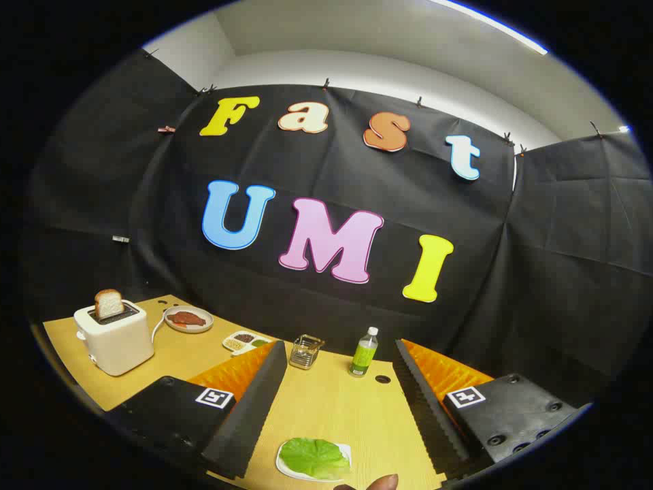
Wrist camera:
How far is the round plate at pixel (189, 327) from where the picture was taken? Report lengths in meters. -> 0.634 m
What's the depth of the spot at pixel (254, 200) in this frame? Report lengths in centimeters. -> 87.4 cm
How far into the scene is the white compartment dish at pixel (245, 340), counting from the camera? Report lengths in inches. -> 26.3 in
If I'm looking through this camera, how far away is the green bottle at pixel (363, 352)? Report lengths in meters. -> 0.582 m
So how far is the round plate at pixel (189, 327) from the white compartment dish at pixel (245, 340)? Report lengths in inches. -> 8.6 in
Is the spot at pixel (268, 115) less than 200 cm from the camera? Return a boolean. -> True
